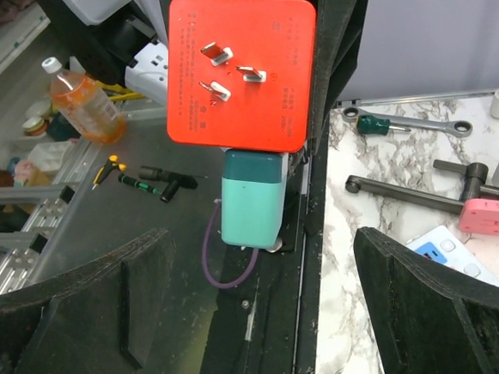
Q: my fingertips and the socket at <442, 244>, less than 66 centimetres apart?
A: Yes
